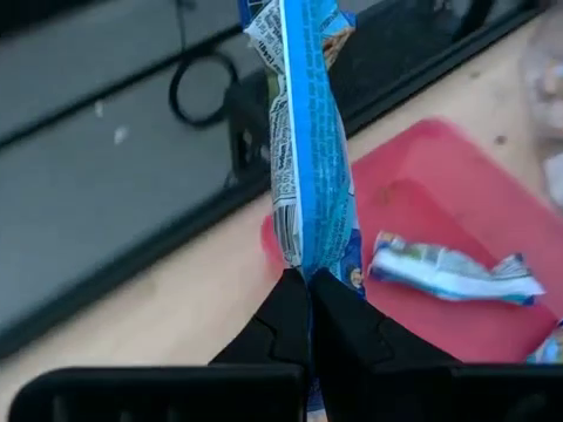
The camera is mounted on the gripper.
I'd like the distance from the camera to point 219,243. Measure in inches. Use a full sentence.
=> The estimated depth of point 219,243 from the camera is 12.7 in.
Compute the depth of point 344,144 in camera coordinates. Measure in inches. Tell me briefly.
=> The range from the camera to point 344,144 is 4.3 in.
For the log: distance between point 287,33 and point 177,82? Measure in inches. Tell me briefly.
=> distance from point 287,33 to point 177,82 is roughly 56.2 in
How much distance lies between point 433,171 and point 344,144, point to point? Measure in inches. Tell me briefly.
=> The Euclidean distance from point 433,171 to point 344,144 measures 10.7 in.
Along the viewing direction, how far away is point 287,33? Measure in inches. Use a full sentence.
=> From where the picture was taken, point 287,33 is about 4.1 in away.
Depth of point 319,270 from the viewer? Measure in inches. Use a full sentence.
=> Relative to the camera, point 319,270 sits at a depth of 3.9 in.
What's the distance from my viewpoint to point 359,72? Measure in inches. Tell me briefly.
=> The image puts point 359,72 at a depth of 16.4 in.
